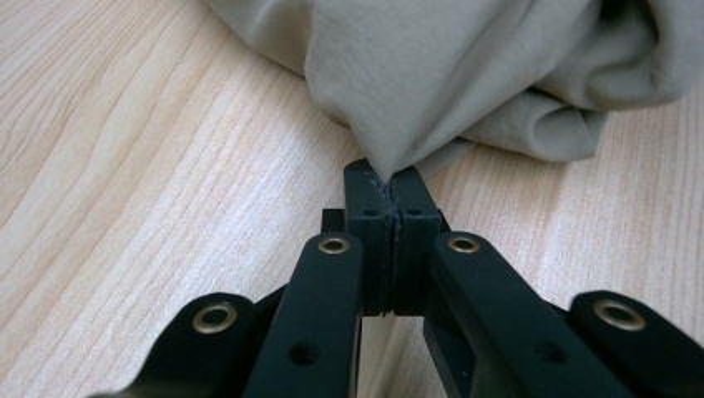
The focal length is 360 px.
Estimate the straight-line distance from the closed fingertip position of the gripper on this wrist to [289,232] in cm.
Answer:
3.1

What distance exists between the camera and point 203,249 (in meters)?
0.112

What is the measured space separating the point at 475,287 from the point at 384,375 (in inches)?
1.81

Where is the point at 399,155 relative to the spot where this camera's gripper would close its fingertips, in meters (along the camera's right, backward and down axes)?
(0.003, 0.013, -0.014)

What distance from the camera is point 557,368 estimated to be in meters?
0.045

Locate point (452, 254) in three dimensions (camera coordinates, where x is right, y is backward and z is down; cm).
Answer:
(2.0, -7.1, 1.1)

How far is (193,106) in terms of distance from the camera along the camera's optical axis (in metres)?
0.139

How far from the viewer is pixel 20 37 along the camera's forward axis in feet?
0.541

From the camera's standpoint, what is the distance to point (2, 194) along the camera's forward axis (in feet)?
0.410

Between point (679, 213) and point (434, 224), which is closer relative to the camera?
point (434, 224)

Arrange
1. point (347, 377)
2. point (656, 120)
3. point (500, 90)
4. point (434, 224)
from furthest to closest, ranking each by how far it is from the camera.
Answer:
point (656, 120), point (500, 90), point (434, 224), point (347, 377)

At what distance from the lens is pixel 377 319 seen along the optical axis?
0.310 ft

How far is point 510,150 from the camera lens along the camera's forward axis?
117 millimetres

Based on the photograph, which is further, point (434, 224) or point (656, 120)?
point (656, 120)

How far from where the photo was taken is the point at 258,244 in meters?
0.111

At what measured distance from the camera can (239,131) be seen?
5.20 inches

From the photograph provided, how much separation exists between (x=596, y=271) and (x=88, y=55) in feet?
0.691

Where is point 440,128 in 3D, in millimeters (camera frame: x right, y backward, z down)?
(25, -102, -20)

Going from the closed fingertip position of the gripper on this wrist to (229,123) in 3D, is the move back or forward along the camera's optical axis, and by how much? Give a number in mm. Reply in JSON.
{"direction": "forward", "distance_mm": 23}

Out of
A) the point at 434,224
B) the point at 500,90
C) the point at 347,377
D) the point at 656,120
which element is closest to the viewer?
the point at 347,377

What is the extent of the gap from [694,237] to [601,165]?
3.2 centimetres

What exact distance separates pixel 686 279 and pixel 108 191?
181 millimetres

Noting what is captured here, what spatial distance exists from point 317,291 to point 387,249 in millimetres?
26

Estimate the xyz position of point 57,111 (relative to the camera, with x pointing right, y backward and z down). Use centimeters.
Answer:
(-11.7, -14.2, -3.5)

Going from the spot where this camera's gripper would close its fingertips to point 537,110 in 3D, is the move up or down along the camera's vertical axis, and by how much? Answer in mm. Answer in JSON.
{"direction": "up", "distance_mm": 27}

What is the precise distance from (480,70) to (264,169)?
0.245 feet

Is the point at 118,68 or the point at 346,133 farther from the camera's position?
the point at 118,68
